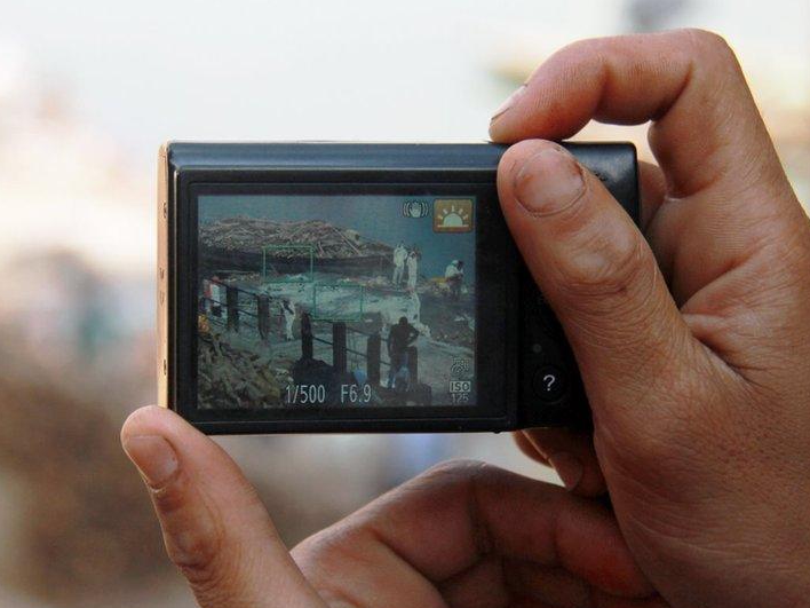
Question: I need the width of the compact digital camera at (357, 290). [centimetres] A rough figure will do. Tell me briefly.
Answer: My estimate is 8 cm.

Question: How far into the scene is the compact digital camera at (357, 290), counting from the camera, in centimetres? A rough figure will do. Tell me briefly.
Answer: Maybe 35 cm.

